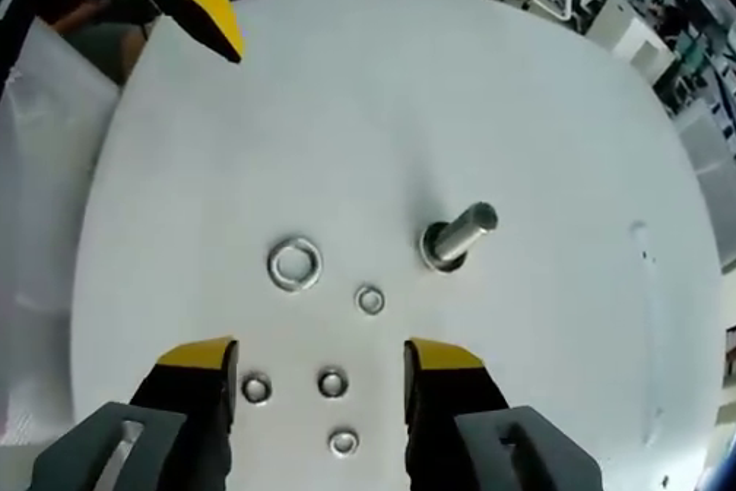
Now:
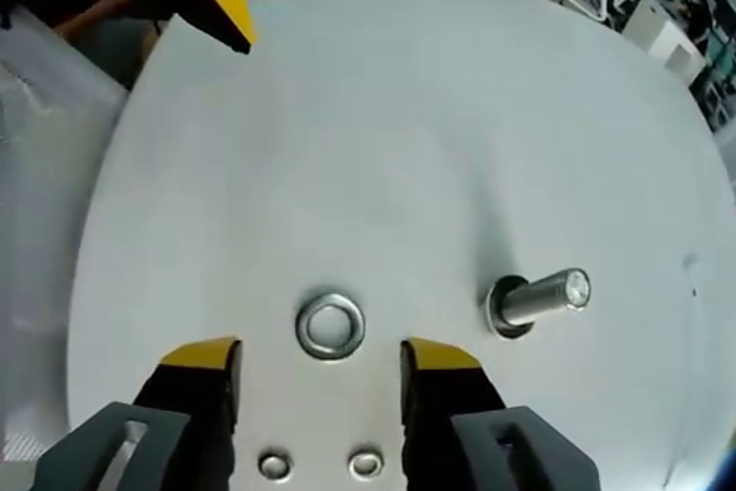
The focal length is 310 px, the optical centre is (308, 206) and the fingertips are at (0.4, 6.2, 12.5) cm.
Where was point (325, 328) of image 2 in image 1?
[291, 265]
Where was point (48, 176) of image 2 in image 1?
[53, 163]
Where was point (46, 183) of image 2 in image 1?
[50, 170]
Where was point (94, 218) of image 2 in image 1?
[93, 206]
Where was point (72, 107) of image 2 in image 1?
[73, 103]
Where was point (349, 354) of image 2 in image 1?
[311, 285]
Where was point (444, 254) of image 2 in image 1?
[385, 208]
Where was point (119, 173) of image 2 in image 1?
[116, 163]
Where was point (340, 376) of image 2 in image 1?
[305, 304]
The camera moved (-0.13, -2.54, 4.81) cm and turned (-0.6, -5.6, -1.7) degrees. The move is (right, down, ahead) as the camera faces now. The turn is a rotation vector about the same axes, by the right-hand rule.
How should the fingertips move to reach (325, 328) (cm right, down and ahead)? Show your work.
Match in image 1: (291, 265)
Lens distortion: too large to triangulate
Estimated depth ≈ 14.8 cm
Right of the camera ≈ 0.9 cm
Down from the camera ≈ 6.2 cm
Offset = (right, down, depth) − fingertips = (0.9, 6.2, 14.8) − (0.4, 6.2, 12.5) = (0.5, 0.0, 2.3) cm
Between the fingers? no
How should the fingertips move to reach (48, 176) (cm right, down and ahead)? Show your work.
Match in image 1: (53, 163)
Lens distortion: large, but it has little effect on this depth
With the camera's turn undone = (53, 163) rotated by (0.6, 5.6, 1.7) degrees = (101, 156)
Parallax in x = 101 − 48 = 53 px
Pixels from centre = 101 − 308 = -207 px
Depth = (focal length × move right − pixels from centre × move ahead) / parallax = (310 × (-0.13) − (-207) × 4.81) / 53 = (-40.3 − (-995.67)) / 53 = 955.37 / 53 = 18.0 cm
Right of the camera ≈ -20.4 cm
Down from the camera ≈ -2.4 cm
Offset = (right, down, depth) − fingertips = (-20.4, -2.4, 18.0) − (0.4, 6.2, 12.5) = (-20.8, -8.6, 5.5) cm
Between the fingers? no
